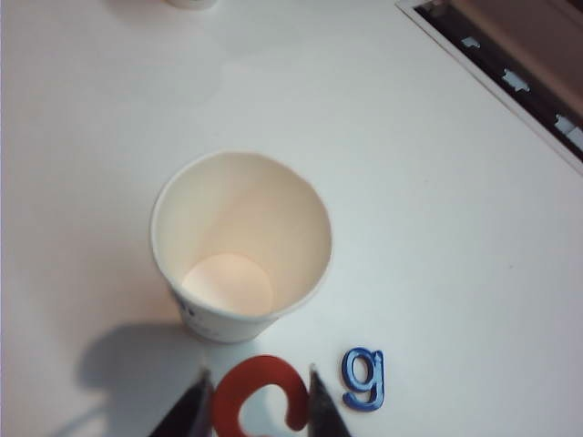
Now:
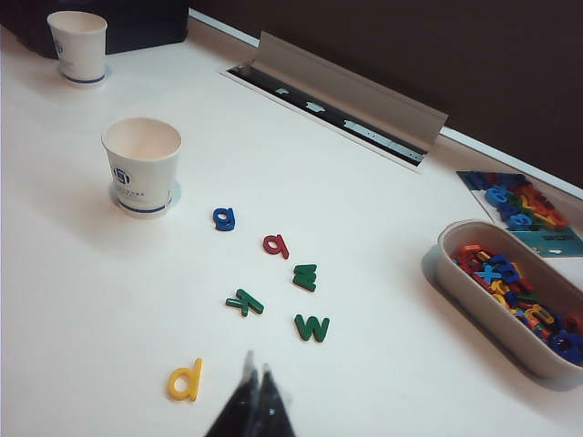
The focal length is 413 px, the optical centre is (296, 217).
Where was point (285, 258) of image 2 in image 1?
out of view
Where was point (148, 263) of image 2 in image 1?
out of view
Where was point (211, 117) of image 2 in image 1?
[375, 105]
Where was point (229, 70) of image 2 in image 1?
[417, 7]
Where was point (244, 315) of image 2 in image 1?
out of view
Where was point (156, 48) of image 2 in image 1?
out of view
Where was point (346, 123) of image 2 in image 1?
out of view
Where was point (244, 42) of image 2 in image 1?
out of view
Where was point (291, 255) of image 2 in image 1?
out of view
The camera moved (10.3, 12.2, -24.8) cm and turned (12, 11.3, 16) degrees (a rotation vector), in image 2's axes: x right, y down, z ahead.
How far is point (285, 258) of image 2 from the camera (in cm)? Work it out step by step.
Match in image 1: out of view, so can't triangulate
Depth by eye ≈ 43.6 cm
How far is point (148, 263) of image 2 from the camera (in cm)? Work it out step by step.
Match in image 1: out of view, so can't triangulate
Depth by eye ≈ 39.5 cm
